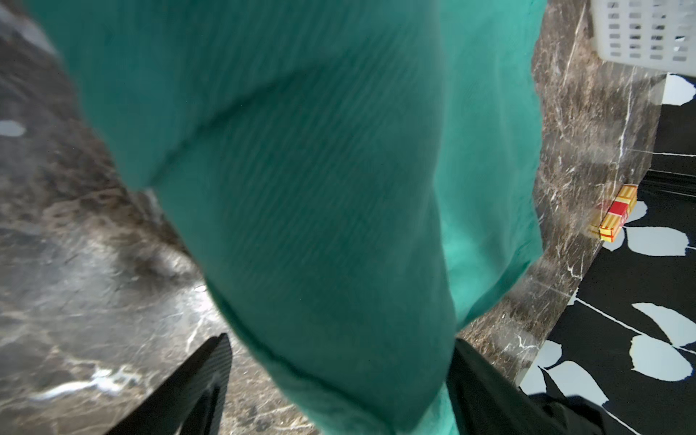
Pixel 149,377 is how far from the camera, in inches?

4.5 in.

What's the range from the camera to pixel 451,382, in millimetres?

81 mm.

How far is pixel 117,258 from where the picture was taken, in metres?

0.095 m.

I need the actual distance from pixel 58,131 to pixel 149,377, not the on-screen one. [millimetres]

104 mm.

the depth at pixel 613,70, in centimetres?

28.9 cm.

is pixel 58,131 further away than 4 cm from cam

Yes.

